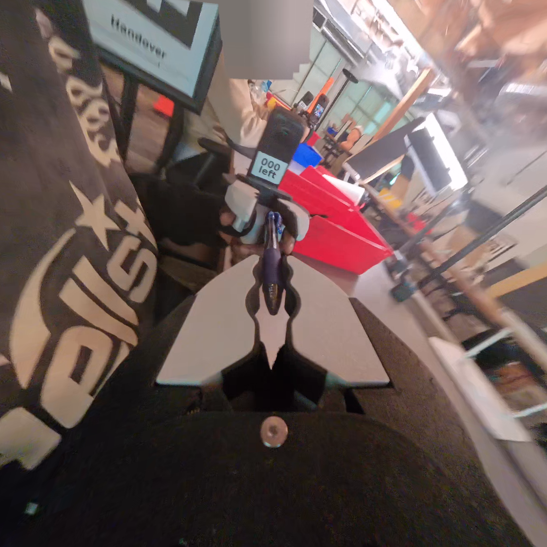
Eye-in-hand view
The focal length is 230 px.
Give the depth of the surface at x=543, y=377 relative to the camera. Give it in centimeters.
129.1 cm
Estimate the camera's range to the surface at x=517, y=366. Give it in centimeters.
205.9 cm
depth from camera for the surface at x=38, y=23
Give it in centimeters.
18.0 cm
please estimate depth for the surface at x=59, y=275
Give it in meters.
0.168 m
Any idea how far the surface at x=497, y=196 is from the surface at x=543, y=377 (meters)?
4.588 m
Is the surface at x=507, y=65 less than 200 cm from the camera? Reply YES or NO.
NO
